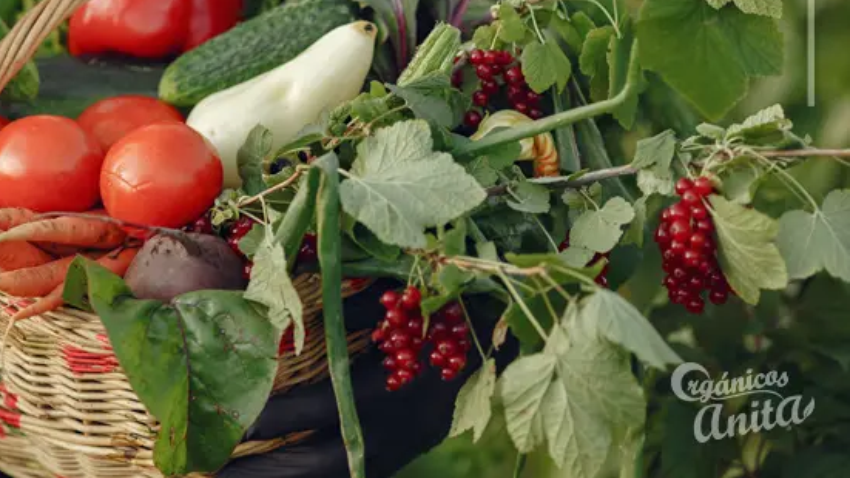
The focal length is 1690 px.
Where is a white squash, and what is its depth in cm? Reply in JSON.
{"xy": [287, 94], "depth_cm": 104.9}
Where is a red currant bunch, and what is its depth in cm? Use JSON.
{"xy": [691, 249], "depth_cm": 84.8}
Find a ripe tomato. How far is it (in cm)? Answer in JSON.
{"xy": [43, 165], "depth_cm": 98.2}
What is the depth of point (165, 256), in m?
0.913
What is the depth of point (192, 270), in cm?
90.6
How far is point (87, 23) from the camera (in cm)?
122.2
